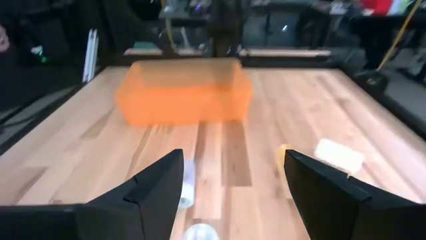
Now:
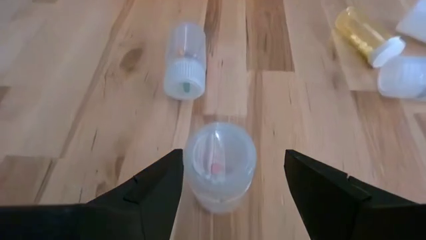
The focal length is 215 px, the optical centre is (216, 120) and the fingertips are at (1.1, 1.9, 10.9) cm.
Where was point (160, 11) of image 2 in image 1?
[166, 144]
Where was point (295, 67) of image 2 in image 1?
[252, 183]
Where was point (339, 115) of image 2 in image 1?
[279, 217]
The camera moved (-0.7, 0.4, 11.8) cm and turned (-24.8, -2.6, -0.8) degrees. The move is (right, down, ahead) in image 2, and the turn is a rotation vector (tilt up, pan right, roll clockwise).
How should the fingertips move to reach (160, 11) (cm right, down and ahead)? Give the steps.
Match in image 1: (166, 144)
Lens distortion: small
Corrected for the turn = (166, 144) rotated by (24.8, 2.6, 0.8) degrees = (175, 48)
Disparity in y = 48 - 11 = 37 px
Pixels from centre = 48 - 120 = -72 px
Depth = (focal length * move down - pixels from centre * move ahead) / disparity = (215 * 0.4 - (-72) * 11.8) / 37 = (86 - (-849.6)) / 37 = 935.6 / 37 = 25.3 cm
Right of the camera = (x - centre x) * depth / focal length = (160 - 216) * 25.3 / 215 = -6.6 cm
Down from the camera = (y - centre y) * depth / focal length = (11 - 120) * 25.3 / 215 = -12.8 cm
From the fingertips = (right, down, depth) - fingertips = (-6.6, -12.8, 25.3) - (1.1, 1.9, 10.9) = (-7.7, -14.7, 14.4) cm
Between the fingers? no
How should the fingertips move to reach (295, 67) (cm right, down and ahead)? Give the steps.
Match in image 1: (252, 183)
Lens distortion: small
Corrected for the turn = (252, 183) rotated by (24.8, 2.6, 0.8) degrees = (261, 89)
Disparity in x = 261 - 295 = -34 px
Pixels from centre = 261 - 216 = 45 px
Depth = (focal length * move right - pixels from centre * move ahead) / disparity = (215 * (-0.7) - 45 * 11.8) / (-34) = (-150.5 - 531) / (-34) = -681.5 / (-34) = 20.0 cm
Right of the camera ≈ 7.5 cm
Down from the camera ≈ -5.0 cm
From the fingertips = (right, down, depth) - fingertips = (7.5, -5.0, 20.0) - (1.1, 1.9, 10.9) = (6.4, -6.9, 9.1) cm
Between the fingers? no
